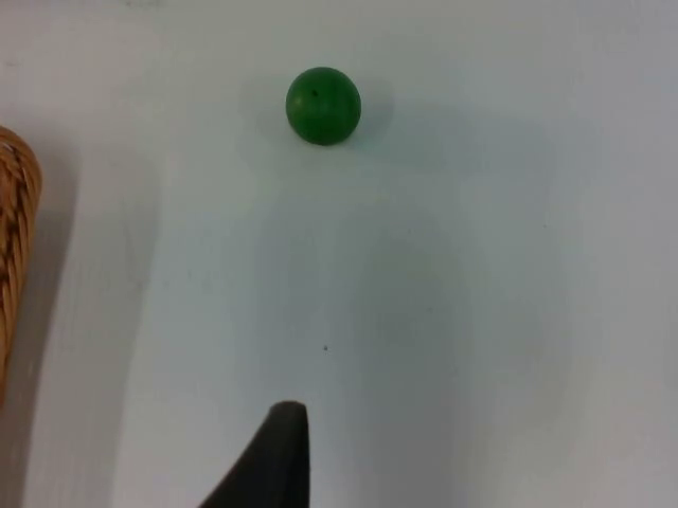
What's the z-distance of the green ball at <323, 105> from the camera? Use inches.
14.3
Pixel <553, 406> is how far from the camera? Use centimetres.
35.5
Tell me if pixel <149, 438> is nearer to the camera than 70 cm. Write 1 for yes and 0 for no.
1
